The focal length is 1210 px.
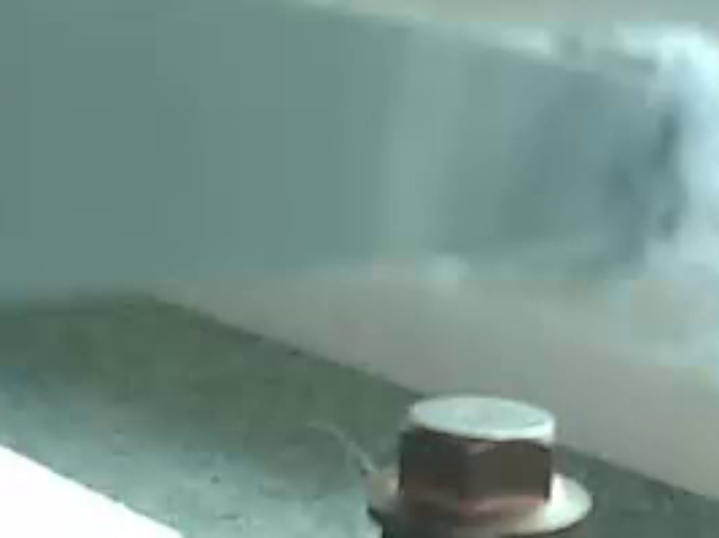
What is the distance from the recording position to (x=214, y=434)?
0.54 meters

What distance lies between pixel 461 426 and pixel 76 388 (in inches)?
19.45

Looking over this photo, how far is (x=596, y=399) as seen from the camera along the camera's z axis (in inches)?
21.33

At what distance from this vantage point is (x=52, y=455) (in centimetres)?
51.7

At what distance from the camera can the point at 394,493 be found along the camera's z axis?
12.0cm

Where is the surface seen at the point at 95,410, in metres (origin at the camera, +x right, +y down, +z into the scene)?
(-0.117, 0.064, 0.564)

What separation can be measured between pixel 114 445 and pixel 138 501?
55 mm

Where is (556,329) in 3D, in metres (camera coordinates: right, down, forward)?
(0.089, 0.027, 0.550)

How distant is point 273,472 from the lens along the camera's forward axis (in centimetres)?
51.0

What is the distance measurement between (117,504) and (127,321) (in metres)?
0.22

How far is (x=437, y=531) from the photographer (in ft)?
0.37

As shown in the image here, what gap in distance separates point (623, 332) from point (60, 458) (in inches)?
9.55

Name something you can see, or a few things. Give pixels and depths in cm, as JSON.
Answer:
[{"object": "sleeved bolt", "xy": [477, 466], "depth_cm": 11.4}]

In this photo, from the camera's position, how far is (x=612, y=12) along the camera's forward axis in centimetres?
50.4

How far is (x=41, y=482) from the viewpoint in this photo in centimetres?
49.1
